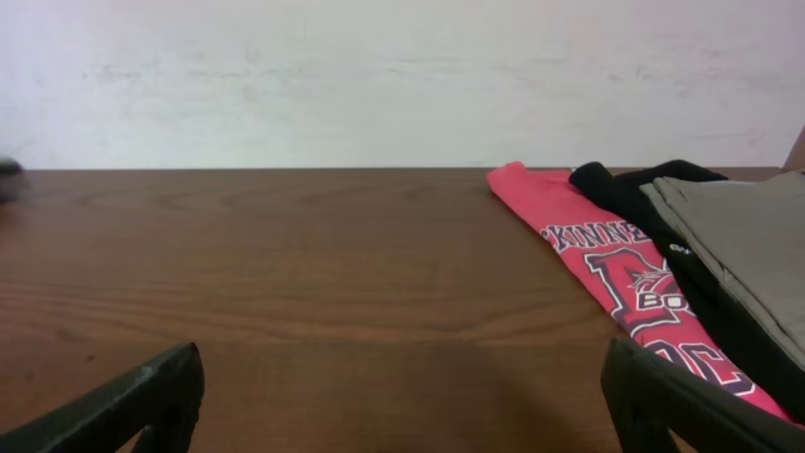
- Which way must the camera pan, left or right, for the black garment at 750,347 to leave the frame without ever passing the middle?
- left
- If the camera had to face the black garment at 750,347 squarely, which way would it rotate, left or right?
- right
